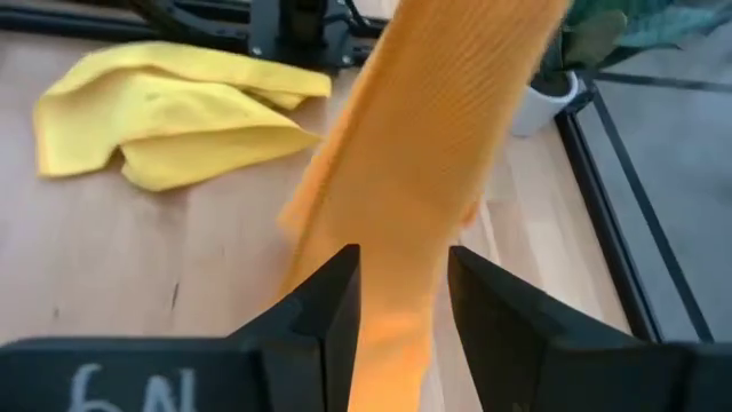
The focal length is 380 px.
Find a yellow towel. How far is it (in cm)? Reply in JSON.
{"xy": [149, 97], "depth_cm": 35.2}
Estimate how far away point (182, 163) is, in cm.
36.1
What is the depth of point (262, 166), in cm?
40.0
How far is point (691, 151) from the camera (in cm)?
187.9
